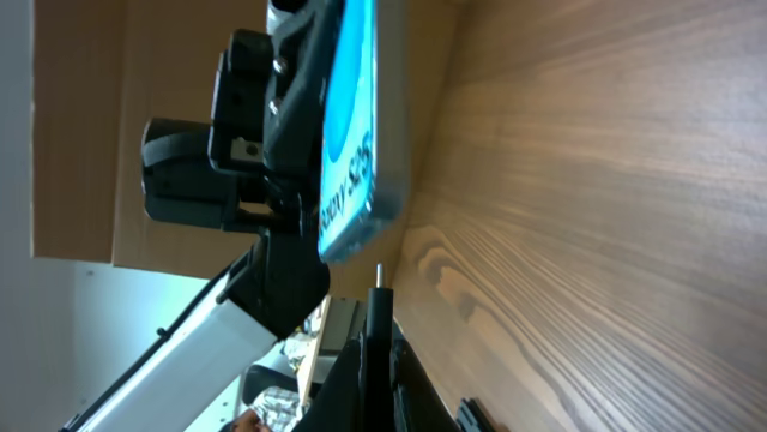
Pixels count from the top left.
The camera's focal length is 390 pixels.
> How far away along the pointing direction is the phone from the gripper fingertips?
About 0.007 meters.
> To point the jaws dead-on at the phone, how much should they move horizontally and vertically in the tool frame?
Left by 0.003 meters, up by 0.052 meters.
